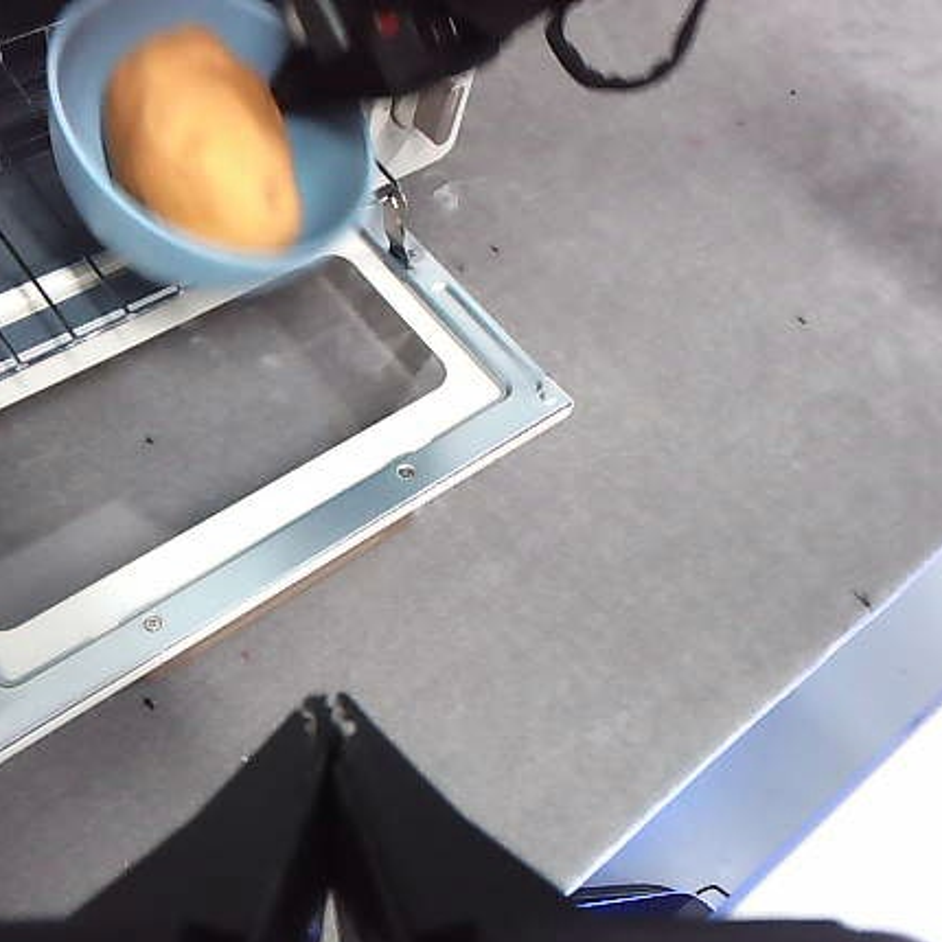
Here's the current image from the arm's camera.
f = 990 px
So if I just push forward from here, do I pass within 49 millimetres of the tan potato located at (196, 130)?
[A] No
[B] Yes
[A] No
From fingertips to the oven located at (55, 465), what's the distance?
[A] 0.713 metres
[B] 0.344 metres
[B] 0.344 metres
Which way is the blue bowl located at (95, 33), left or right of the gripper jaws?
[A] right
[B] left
[B] left
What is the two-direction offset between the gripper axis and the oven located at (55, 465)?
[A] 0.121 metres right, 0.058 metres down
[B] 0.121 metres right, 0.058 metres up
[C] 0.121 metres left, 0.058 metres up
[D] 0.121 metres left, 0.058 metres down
[D] 0.121 metres left, 0.058 metres down
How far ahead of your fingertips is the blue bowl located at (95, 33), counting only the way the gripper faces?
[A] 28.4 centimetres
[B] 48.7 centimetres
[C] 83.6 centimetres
[A] 28.4 centimetres
